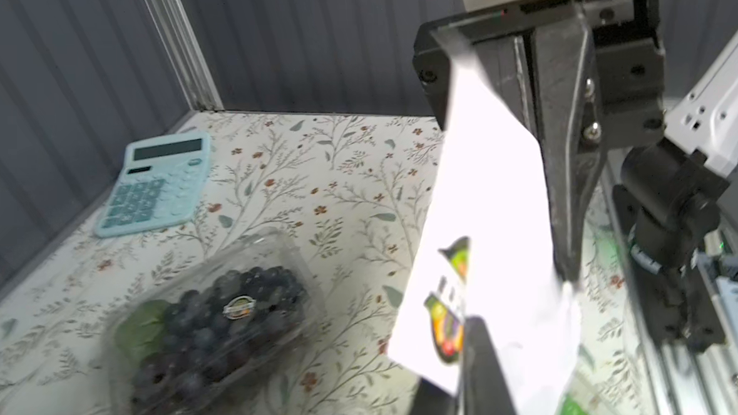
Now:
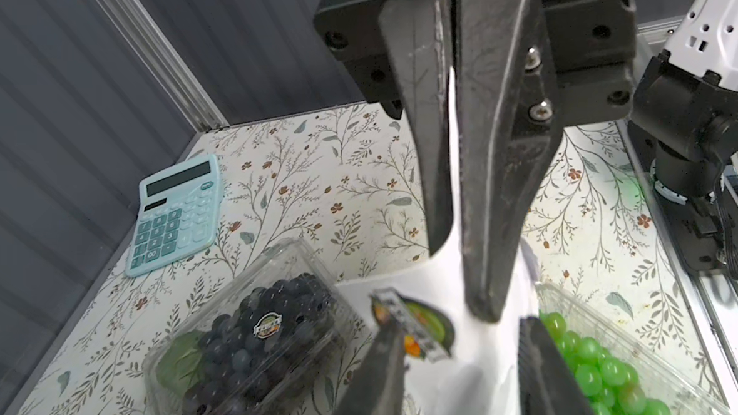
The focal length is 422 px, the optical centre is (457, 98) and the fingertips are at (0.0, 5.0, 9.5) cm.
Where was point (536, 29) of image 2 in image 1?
[591, 66]
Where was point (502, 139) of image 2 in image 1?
[573, 145]
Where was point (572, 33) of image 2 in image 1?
[614, 72]
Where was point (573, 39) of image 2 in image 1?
[615, 76]
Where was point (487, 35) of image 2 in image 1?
[558, 69]
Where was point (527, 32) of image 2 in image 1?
[586, 67]
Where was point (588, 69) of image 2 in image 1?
[626, 101]
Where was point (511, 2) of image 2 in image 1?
[575, 45]
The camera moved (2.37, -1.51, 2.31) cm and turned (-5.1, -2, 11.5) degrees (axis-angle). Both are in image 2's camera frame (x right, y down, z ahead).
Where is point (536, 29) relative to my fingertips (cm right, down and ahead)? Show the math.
Same point in image 1: (591, 66)
Lens distortion: small
Without the rotation = (591, 66) rotated by (5.1, 2, -11.5) degrees = (596, -1)
Disparity in x = 596 - 536 = 60 px
Pixels from centre = 596 - 457 = 139 px
Depth = (focal length * move right - pixels from centre * move ahead) / disparity = (422 * 2.37 - 139 * 2.31) / 60 = (1000.14 - 321.09) / 60 = 679.05 / 60 = 11.3 cm
Right of the camera = (x - centre x) * depth / focal length = (536 - 457) * 11.3 / 422 = 2.1 cm
Down from the camera = (y - centre y) * depth / focal length = (29 - 98) * 11.3 / 422 = -1.8 cm
From the fingertips = (right, down, depth) - fingertips = (2.1, -1.8, 11.3) - (0.0, 5.0, 9.5) = (2.1, -6.8, 1.8) cm
Between the fingers? no
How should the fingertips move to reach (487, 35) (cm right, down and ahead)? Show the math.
Same point in image 1: (558, 69)
Lens distortion: small
Without the rotation = (558, 69) rotated by (5.1, 2, -11.5) degrees = (563, 9)
Disparity in x = 563 - 487 = 76 px
Pixels from centre = 563 - 457 = 106 px
Depth = (focal length * move right - pixels from centre * move ahead) / disparity = (422 * 2.37 - 106 * 2.31) / 76 = (1000.14 - 244.86) / 76 = 755.28 / 76 = 9.9 cm
Right of the camera = (x - centre x) * depth / focal length = (487 - 457) * 9.9 / 422 = 0.7 cm
Down from the camera = (y - centre y) * depth / focal length = (35 - 98) * 9.9 / 422 = -1.5 cm
From the fingertips = (right, down, depth) - fingertips = (0.7, -1.5, 9.9) - (0.0, 5.0, 9.5) = (0.7, -6.5, 0.4) cm
Between the fingers? no
